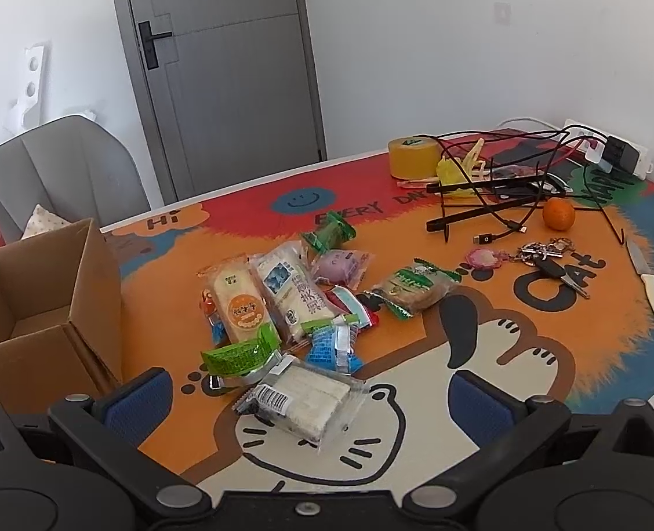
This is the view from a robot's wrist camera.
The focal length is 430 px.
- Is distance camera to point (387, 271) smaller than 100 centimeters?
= Yes
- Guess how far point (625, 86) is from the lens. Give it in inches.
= 23.1
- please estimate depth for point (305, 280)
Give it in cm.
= 38.9
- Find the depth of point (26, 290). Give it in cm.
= 42.3
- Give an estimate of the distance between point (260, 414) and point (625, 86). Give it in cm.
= 77.6
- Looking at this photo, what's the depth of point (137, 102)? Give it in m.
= 1.774
